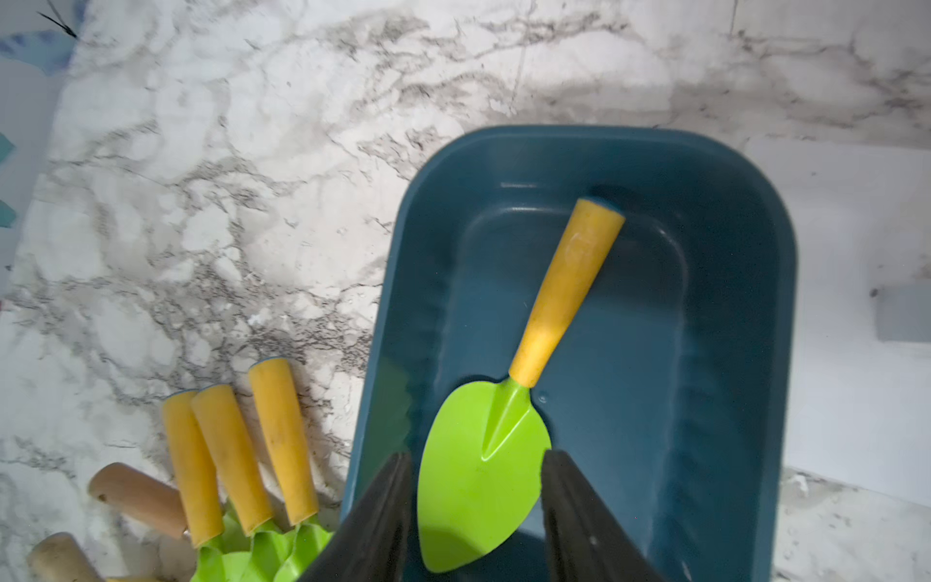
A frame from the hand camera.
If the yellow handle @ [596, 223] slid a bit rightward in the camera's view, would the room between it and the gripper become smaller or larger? larger
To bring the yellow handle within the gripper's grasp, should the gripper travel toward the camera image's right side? yes
